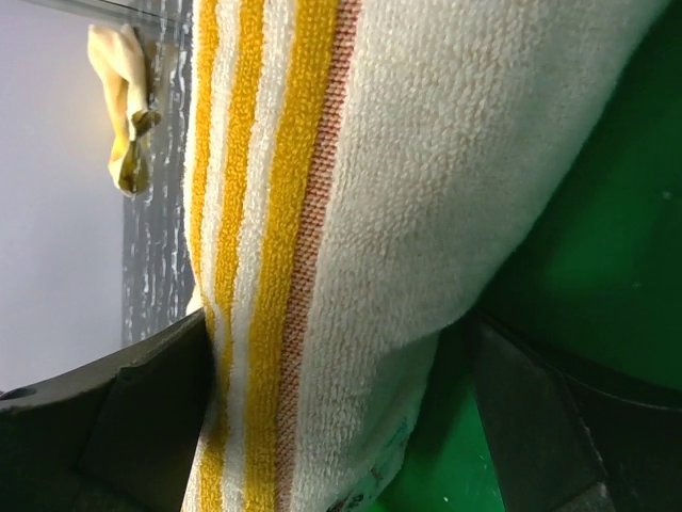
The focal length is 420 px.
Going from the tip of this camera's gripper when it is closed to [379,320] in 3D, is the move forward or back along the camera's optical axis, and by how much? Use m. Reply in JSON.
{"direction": "back", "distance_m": 0.041}

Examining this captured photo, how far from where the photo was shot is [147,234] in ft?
2.088

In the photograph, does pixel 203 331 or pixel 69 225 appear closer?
pixel 203 331

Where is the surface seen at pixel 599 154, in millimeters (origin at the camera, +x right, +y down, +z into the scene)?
(68, -29, 111)

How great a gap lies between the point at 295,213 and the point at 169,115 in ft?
1.558

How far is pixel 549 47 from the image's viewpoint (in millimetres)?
83

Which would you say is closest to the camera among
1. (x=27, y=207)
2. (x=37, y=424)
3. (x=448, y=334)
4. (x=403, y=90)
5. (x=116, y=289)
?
(x=37, y=424)

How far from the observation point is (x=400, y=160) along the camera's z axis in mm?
93

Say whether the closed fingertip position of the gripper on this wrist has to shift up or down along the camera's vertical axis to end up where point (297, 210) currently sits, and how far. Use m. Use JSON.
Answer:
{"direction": "up", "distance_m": 0.031}

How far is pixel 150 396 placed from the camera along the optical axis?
0.312 feet

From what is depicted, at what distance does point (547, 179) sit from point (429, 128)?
3.4cm

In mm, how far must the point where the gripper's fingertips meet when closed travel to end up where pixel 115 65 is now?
654

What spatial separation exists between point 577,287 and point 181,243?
0.440 meters

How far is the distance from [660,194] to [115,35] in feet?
2.386

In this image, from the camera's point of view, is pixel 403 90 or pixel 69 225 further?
pixel 69 225

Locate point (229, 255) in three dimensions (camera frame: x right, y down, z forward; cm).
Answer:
(-3.1, -0.1, 11.3)

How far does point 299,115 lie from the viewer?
0.315 feet

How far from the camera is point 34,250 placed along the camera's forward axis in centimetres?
80.0

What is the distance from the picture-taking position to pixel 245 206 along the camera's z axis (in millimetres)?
108

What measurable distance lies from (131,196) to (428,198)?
0.756 meters

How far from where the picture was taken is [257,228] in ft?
0.352

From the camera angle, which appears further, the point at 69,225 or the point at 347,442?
the point at 69,225

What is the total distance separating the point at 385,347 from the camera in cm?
11.1

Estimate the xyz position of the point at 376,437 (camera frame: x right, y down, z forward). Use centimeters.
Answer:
(1.0, 5.6, 13.1)

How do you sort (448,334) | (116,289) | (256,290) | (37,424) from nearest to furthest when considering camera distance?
(37,424)
(256,290)
(448,334)
(116,289)

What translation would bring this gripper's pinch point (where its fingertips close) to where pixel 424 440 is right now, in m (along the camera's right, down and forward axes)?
(0.033, 0.052, 0.016)
